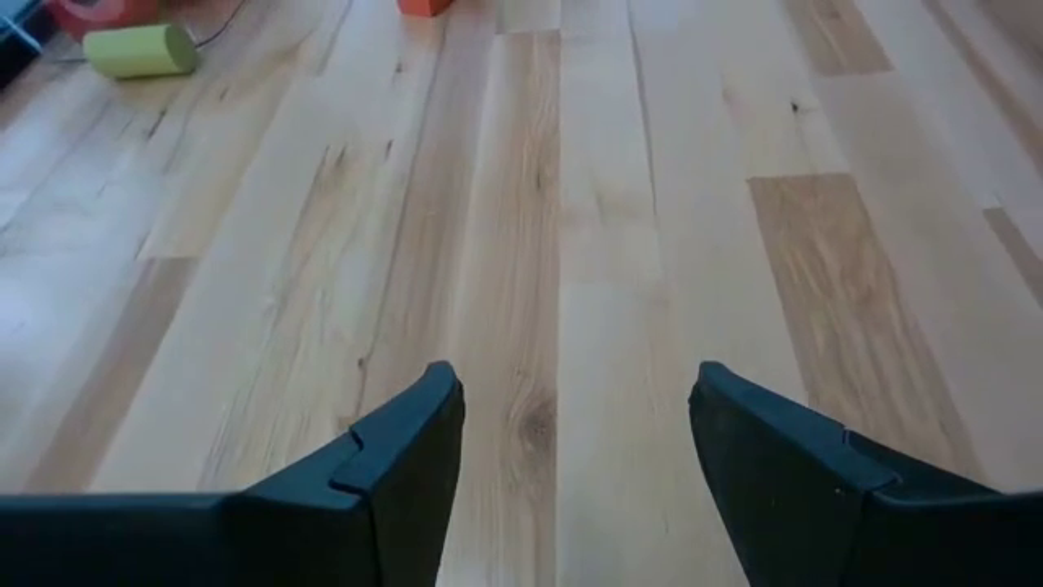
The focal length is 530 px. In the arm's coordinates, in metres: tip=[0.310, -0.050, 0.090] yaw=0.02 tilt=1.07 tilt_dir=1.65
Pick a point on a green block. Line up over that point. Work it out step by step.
Green block: at (139, 51)
Spot straight below the gripper: (585, 519)
Gap right in the image ≈ -0.270 m
Gap up in the image ≈ 0.291 m
Image right, in the arm's axes = (cos(yaw), sin(yaw)) = (cos(0.02), sin(0.02)) = (1.000, 0.020)
Image up, in the arm's axes = (-sin(yaw), cos(yaw)) = (-0.020, 1.000)
Move = gap right × image right + gap up × image up = -0.270 × (1.000, 0.020) + 0.291 × (-0.020, 1.000) = (-0.276, 0.286) m
Target = tip + move = (0.310, -0.050) + (-0.276, 0.286) = (0.034, 0.236) m
Length of the move = √((-0.276)² + 0.286²) = 0.397 m
Already lined up (within 0.02 m)? 0.397 ≥ 0.02, so no
